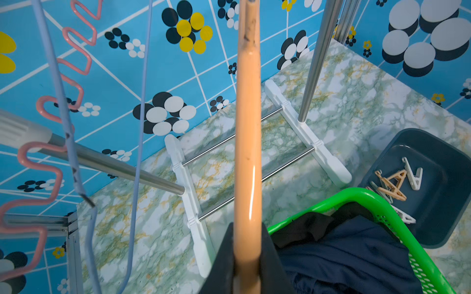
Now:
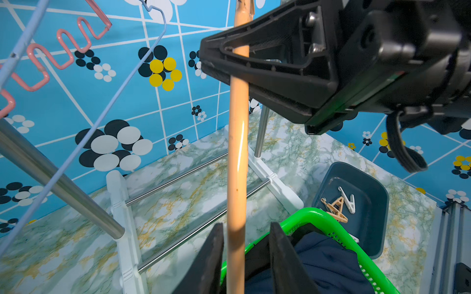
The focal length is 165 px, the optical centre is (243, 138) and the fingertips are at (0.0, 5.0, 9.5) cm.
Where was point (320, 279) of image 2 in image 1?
[358, 268]
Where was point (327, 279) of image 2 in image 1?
[366, 270]
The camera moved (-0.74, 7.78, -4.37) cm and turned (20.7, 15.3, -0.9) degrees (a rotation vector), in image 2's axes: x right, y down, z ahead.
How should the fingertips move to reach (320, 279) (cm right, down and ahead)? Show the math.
Same point in image 1: (358, 268)
Lens distortion: small
With the camera's turn undone = (358, 268) rotated by (-20.7, -15.3, 0.9) degrees = (333, 370)
Shift in y = 370 - 279 = 91 px
Pixels from centre = 370 - 138 = 232 px
Depth = (focal length * move down - pixels from centre * move ahead) / shift = (165 * 7.78 - 232 * (-4.37)) / 91 = (1283.7 - (-1013.84)) / 91 = 2297.54 / 91 = 25.2 cm
Right of the camera ≈ 11.8 cm
Down from the camera ≈ 20.3 cm
From the fingertips = (right, down, depth) - fingertips = (11.8, 20.3, 25.2) - (0.0, 5.0, 9.5) = (11.8, 15.3, 15.7) cm
Between the fingers? no
